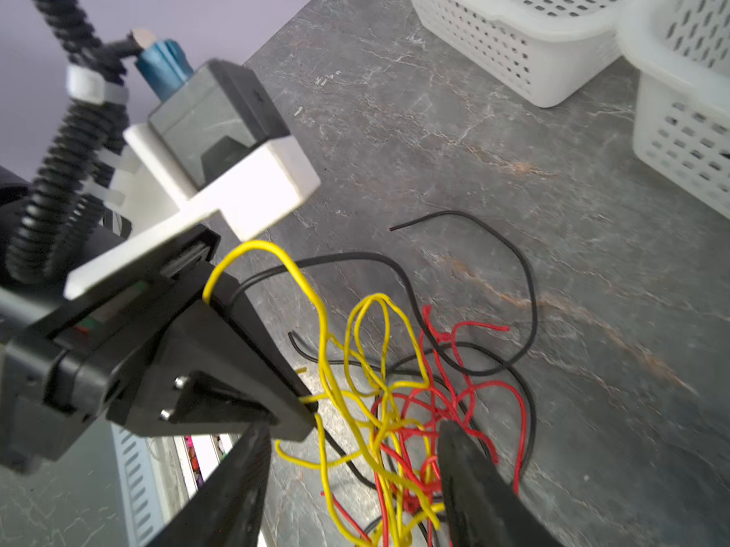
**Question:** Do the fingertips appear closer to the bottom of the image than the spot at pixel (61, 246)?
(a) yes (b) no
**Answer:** a

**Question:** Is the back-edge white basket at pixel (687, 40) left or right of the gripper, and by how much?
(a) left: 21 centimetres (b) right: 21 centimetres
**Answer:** b

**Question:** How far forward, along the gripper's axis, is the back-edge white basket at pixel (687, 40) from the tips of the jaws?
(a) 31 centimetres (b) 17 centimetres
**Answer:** b

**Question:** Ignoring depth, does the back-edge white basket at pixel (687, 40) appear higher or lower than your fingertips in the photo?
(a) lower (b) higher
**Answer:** b

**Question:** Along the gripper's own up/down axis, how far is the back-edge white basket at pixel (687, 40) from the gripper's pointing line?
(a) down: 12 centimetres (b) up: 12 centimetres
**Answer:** b

